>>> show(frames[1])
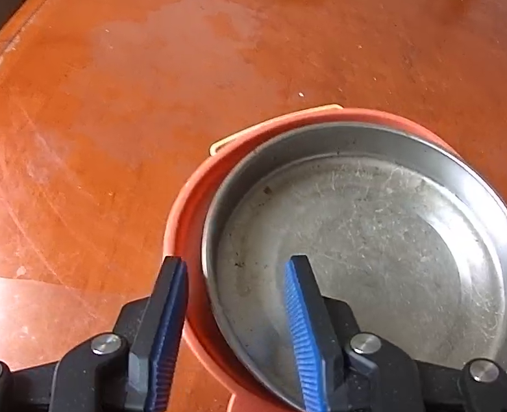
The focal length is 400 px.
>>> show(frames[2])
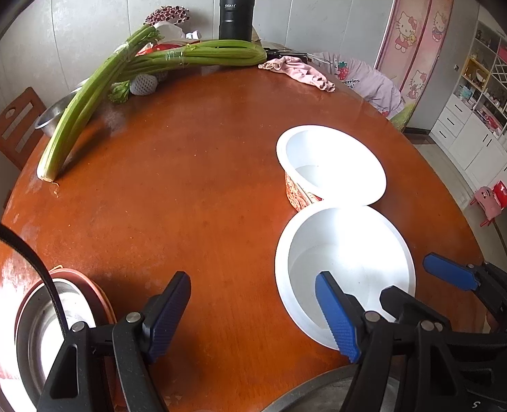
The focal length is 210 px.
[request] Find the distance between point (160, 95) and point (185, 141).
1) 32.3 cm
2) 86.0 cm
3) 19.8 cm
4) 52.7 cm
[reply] 3) 19.8 cm
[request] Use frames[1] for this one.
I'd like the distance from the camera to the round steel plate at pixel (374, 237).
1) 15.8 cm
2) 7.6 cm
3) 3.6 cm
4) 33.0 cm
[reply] 1) 15.8 cm
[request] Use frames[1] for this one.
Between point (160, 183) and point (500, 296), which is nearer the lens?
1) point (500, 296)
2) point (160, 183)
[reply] 1) point (500, 296)
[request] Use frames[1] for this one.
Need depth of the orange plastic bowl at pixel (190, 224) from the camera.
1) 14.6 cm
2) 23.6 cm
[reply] 1) 14.6 cm
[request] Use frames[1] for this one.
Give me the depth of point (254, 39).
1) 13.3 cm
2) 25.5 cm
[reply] 2) 25.5 cm
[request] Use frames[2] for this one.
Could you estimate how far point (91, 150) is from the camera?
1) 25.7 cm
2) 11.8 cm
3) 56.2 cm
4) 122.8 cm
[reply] 1) 25.7 cm
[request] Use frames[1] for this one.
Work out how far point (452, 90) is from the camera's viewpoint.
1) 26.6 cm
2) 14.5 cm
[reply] 1) 26.6 cm
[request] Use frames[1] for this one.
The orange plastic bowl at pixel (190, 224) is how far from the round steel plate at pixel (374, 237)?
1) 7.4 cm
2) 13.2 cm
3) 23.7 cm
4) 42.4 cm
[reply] 1) 7.4 cm
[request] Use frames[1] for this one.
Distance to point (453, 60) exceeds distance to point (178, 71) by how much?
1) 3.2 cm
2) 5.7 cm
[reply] 2) 5.7 cm
